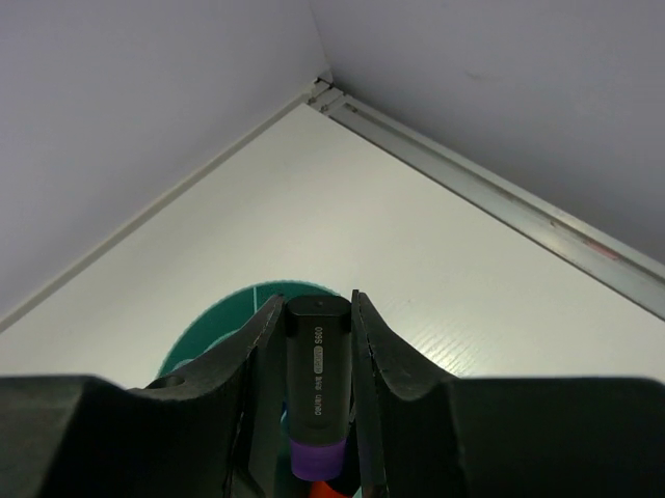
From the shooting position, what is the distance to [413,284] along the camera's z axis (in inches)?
13.64

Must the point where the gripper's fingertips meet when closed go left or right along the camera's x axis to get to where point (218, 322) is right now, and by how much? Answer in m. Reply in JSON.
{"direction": "left", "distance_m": 0.072}

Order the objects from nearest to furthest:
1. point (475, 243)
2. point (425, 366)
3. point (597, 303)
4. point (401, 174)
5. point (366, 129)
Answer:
point (425, 366)
point (597, 303)
point (475, 243)
point (401, 174)
point (366, 129)

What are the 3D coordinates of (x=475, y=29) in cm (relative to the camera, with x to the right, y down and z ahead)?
(11.6, -18.4, 33.6)

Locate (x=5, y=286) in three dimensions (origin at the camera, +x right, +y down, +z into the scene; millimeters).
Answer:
(-377, 40, 465)

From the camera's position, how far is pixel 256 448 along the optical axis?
8.3cm

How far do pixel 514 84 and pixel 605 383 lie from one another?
0.37 m

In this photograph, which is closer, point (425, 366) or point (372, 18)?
point (425, 366)

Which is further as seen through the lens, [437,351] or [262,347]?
[437,351]

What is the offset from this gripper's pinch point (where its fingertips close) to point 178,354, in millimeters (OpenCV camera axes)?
(-96, 47, 114)

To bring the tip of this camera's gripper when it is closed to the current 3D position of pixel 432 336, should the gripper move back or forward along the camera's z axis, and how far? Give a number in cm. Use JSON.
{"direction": "forward", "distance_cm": 16.8}

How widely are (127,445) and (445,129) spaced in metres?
0.46

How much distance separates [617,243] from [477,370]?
0.16 metres

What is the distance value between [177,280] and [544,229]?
1.159 feet

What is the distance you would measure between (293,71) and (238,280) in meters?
0.31

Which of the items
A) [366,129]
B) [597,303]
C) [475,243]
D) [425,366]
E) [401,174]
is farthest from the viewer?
[366,129]

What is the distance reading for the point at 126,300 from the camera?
427mm

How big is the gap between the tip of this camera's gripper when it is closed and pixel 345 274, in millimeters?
222

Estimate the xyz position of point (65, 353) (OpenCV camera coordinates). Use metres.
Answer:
(-0.270, 0.102, 0.409)

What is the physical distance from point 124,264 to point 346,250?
25.9 cm

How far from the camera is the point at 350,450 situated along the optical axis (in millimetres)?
192

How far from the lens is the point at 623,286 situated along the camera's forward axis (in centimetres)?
30.2

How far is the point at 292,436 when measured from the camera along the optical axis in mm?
173

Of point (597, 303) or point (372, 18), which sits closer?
point (597, 303)

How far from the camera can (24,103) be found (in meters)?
0.39

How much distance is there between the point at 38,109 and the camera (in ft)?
1.30

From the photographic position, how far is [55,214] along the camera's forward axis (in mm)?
458
